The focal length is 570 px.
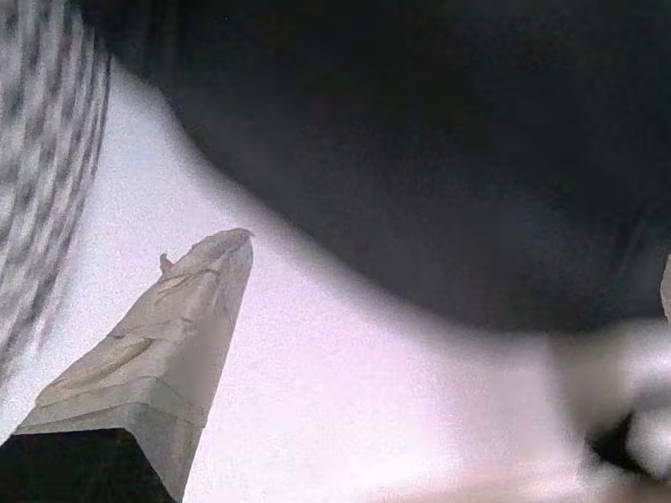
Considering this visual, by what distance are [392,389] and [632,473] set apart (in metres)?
0.153

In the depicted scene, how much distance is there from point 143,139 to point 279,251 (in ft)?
0.350

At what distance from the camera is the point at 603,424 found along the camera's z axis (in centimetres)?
32.2

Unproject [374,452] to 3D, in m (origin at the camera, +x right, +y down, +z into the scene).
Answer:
(0.022, 0.112, 0.311)

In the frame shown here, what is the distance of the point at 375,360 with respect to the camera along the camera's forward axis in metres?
0.327

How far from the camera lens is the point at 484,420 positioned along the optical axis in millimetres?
320

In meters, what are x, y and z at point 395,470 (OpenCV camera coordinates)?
(0.033, 0.121, 0.308)

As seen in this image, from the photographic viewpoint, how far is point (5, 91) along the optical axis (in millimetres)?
234

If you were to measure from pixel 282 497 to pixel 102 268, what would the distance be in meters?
0.159

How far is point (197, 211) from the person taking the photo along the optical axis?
34.7cm

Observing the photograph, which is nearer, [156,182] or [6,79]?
[6,79]

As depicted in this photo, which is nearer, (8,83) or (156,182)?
(8,83)

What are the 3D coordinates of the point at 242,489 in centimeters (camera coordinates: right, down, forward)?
(-4.9, 12.5, 30.2)

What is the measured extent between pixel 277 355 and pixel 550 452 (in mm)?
169

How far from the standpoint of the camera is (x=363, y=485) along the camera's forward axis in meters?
0.304

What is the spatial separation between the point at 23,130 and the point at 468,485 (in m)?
0.274

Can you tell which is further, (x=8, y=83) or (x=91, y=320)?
(x=91, y=320)

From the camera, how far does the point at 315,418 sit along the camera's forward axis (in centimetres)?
31.6

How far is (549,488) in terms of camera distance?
1.007ft

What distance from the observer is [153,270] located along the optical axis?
341 mm
